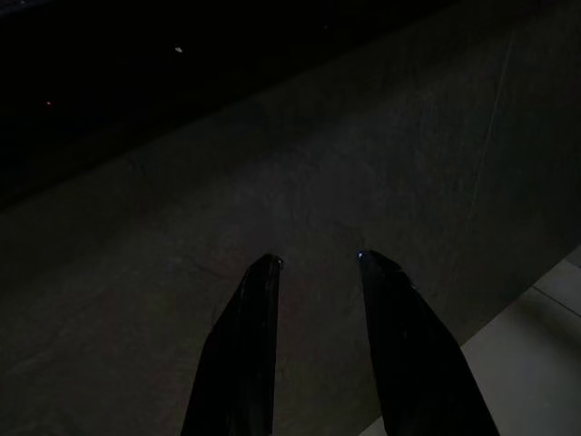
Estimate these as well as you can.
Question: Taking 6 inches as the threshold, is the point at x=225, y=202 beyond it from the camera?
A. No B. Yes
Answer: B

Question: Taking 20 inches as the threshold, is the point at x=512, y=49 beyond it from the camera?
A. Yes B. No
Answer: B

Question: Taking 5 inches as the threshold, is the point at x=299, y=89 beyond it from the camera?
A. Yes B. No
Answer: A

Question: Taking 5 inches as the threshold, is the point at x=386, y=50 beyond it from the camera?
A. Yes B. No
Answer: A

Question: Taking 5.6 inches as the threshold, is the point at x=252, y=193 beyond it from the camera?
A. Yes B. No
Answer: A

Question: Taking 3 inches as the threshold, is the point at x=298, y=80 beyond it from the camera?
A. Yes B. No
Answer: A

